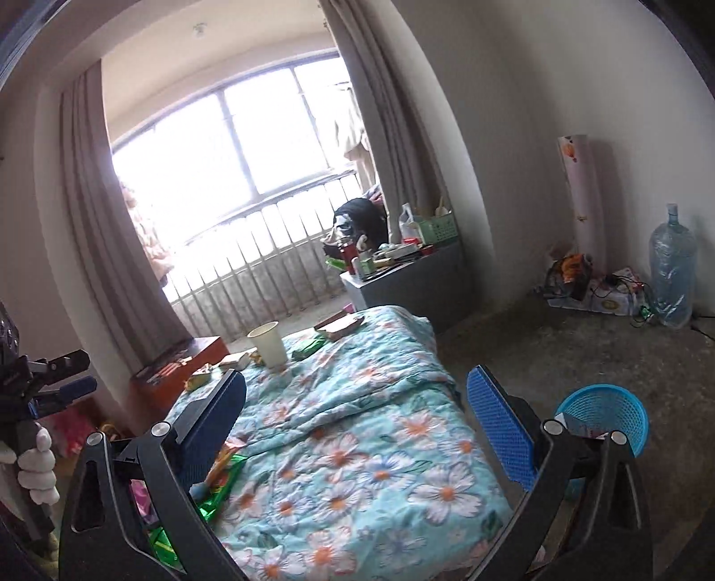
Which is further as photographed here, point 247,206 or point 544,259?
point 247,206

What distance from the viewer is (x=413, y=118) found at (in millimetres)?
1291

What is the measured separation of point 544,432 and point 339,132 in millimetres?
2438

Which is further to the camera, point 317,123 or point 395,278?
point 317,123

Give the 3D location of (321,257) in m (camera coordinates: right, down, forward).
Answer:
(-0.300, -0.350, 2.521)

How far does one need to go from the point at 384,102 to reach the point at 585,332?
153.0 cm

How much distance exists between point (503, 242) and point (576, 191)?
0.487 meters

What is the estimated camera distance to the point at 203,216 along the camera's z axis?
2271mm

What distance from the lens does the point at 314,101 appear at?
2270 mm

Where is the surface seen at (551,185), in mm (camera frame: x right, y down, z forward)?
(1173, -657, 1234)

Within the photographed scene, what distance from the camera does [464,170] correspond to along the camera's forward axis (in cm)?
116.8

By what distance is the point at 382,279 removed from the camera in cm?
121.0

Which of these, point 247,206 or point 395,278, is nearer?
point 395,278

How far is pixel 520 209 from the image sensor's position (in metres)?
1.211

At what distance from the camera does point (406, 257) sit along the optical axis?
1.315 meters

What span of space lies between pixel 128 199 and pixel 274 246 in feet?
4.555

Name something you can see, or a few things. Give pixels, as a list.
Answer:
- blue basket (603, 402)

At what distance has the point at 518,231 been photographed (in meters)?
1.237
